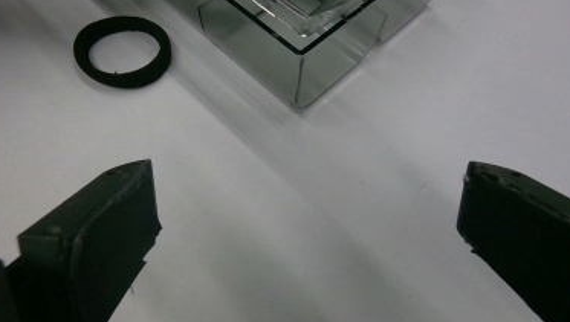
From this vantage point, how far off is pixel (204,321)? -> 11.8cm.
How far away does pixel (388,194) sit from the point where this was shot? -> 14.3cm.
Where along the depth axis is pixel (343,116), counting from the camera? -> 15.7cm.
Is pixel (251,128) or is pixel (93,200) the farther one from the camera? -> Pixel (251,128).
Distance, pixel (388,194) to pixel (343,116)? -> 4.2cm.
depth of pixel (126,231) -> 7.2cm.
